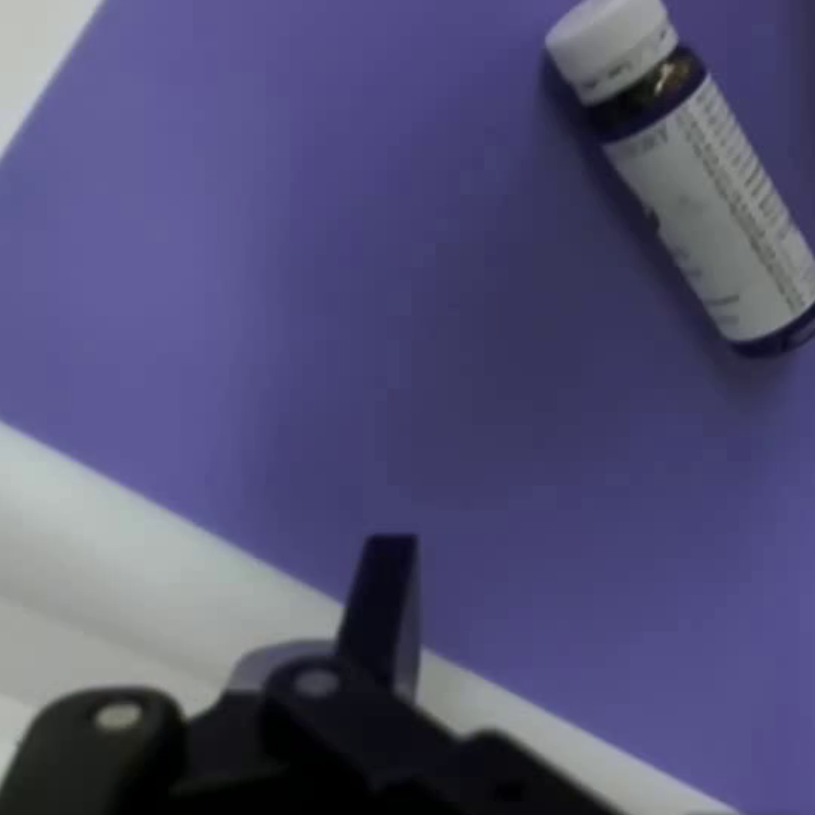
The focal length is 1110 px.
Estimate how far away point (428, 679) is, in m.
0.24
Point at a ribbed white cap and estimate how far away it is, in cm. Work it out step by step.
Position in the image: (615, 40)
Endpoints: (562, 73), (664, 5)
Size in the image = sqrt((664 - 562)**2 + (73 - 5)**2) = 123 px
True size ~ 2.2 cm
Distance from the camera = focal length * true size / size in the image = 1110 * 2.2 / 123 = 19.9 cm
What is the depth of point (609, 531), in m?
0.25
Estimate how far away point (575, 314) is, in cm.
23.3
